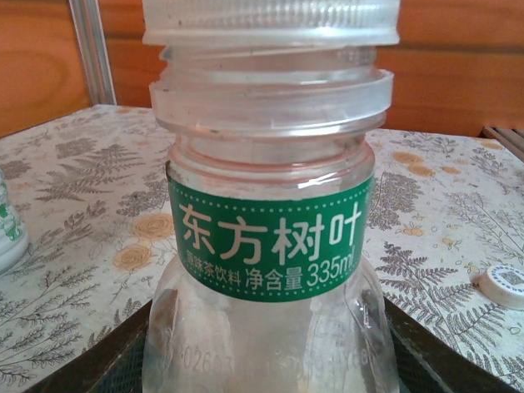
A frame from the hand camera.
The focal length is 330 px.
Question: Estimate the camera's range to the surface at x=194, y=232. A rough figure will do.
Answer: ~70 millimeters

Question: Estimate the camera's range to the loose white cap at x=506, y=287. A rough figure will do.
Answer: ~204 millimeters

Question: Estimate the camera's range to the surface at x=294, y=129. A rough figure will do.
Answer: ~63 millimeters

